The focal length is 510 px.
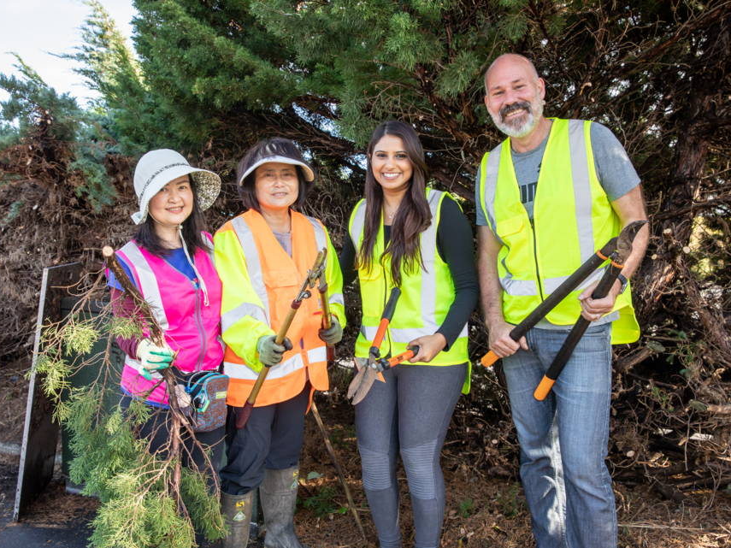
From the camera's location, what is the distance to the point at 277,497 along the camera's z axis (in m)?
2.72

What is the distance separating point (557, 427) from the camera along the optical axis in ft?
7.98

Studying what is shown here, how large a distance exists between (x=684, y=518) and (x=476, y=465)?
1.23 meters

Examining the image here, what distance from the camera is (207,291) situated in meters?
2.43

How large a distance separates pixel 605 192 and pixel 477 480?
224 cm

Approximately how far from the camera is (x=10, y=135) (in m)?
3.43

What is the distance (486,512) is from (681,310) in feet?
5.78

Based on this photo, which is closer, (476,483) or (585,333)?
(585,333)

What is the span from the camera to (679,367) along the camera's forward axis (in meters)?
3.66

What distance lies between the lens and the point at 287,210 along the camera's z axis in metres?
2.69

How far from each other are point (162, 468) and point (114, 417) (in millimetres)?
285

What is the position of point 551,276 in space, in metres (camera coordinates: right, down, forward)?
(0.81, 0.01, 2.25)

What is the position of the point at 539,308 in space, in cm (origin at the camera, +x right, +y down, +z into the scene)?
(74, 15, 219)

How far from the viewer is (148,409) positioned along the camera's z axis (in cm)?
217

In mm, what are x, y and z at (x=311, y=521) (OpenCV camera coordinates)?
(-347, 1592, 3254)

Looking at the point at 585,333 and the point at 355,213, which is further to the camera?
the point at 355,213

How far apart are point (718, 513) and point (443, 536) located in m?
1.65

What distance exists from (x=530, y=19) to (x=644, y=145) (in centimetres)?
132

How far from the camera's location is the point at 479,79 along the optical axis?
288 cm

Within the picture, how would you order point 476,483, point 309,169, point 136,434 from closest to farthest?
point 136,434, point 309,169, point 476,483

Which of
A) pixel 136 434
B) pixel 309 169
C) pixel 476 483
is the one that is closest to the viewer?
pixel 136 434

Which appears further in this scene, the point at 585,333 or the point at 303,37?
the point at 303,37

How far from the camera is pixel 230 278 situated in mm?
2416
